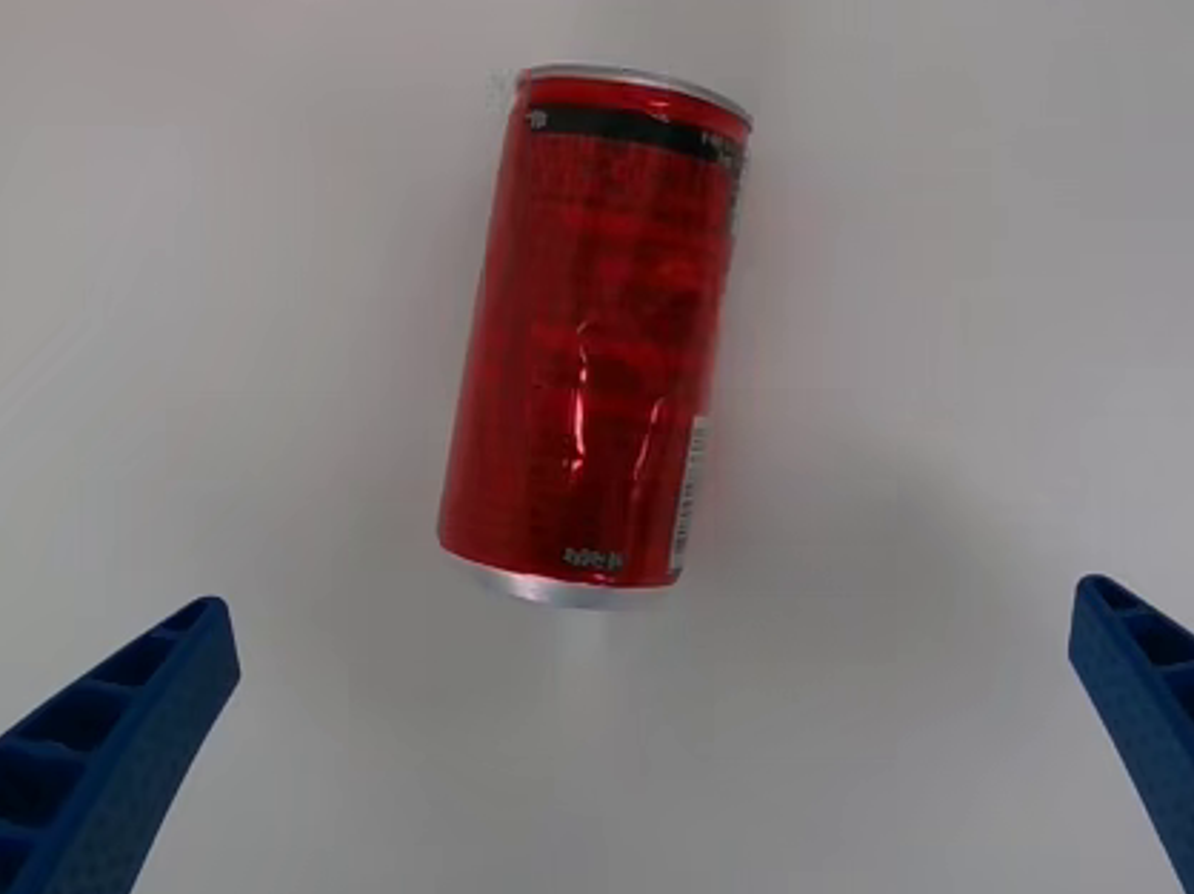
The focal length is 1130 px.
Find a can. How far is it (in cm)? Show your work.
Pixel: (598, 338)
Opposite edges: (550, 598), (637, 77)
Span in the image = sqrt((637 - 550)**2 + (598 - 77)**2) = 528 px
Actual span ~ 10.4 cm
Depth = focal length * actual span / span in the image = 1130 * 10.4 / 528 = 22.3 cm
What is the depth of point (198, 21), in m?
0.31
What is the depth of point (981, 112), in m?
0.24
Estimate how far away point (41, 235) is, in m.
0.32
